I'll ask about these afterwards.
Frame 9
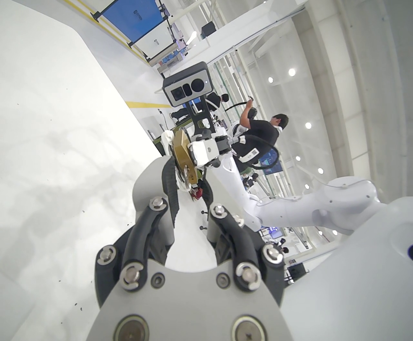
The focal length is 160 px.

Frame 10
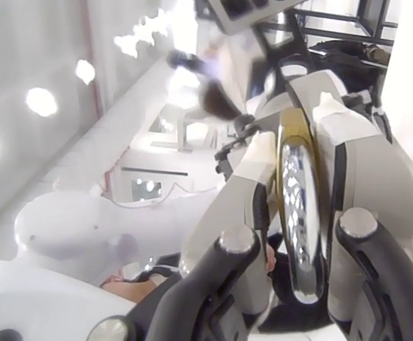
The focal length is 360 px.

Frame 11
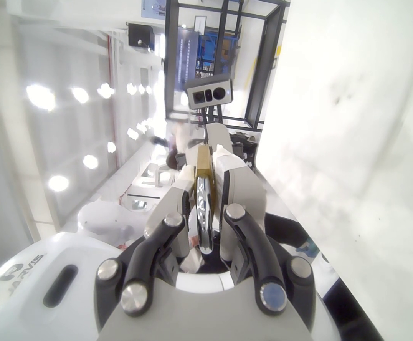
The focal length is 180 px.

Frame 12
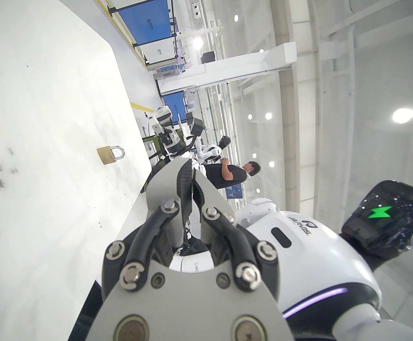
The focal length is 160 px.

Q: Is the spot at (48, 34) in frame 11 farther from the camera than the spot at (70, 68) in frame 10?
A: no
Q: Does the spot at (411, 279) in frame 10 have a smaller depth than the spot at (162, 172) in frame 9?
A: yes
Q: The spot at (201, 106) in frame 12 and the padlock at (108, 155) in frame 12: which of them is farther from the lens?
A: spot at (201, 106) in frame 12
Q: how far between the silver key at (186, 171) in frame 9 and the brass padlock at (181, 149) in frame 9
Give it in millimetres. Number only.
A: 21
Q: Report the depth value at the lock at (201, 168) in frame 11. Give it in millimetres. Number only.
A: 108
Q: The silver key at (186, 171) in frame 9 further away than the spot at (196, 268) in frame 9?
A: no
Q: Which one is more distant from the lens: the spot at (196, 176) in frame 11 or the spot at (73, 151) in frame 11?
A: spot at (73, 151) in frame 11
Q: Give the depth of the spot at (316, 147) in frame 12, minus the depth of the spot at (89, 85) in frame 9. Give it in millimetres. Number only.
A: 2913
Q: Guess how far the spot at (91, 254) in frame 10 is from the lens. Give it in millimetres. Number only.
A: 527
